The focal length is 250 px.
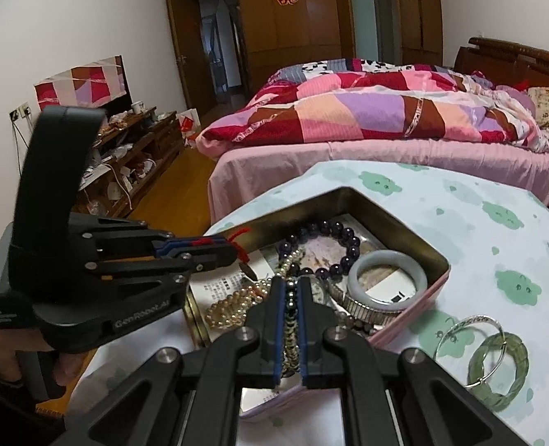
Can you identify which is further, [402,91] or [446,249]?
[402,91]

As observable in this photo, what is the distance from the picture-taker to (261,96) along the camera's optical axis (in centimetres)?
124.2

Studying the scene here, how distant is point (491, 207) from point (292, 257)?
0.931 feet

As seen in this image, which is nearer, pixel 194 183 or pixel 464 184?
pixel 464 184

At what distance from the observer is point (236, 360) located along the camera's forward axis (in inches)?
2.69

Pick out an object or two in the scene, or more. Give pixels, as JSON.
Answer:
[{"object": "cloud-print tablecloth", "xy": [522, 236]}, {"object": "watch band", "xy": [372, 306]}, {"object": "bead chain", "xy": [291, 331]}, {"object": "pale jade bangle", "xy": [386, 275]}, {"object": "green jade bangle", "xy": [501, 372]}, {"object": "silver bangle", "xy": [471, 335]}]

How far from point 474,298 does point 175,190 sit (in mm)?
1800

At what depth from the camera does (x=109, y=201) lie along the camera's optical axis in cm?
134.1

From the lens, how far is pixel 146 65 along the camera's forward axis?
1.99m

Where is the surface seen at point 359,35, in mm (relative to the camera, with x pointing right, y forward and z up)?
(1220, 2809, 2774)

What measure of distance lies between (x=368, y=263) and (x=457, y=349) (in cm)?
11.7

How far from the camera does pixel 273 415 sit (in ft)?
0.46

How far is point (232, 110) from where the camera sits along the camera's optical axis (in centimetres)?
334.5

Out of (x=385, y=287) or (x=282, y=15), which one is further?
(x=282, y=15)

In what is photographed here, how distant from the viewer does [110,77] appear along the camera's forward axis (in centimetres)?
144.2

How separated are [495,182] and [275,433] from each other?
44.5 cm

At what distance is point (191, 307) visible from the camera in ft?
0.63

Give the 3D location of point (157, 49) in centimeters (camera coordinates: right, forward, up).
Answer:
(-134.2, 211.9, 192.7)
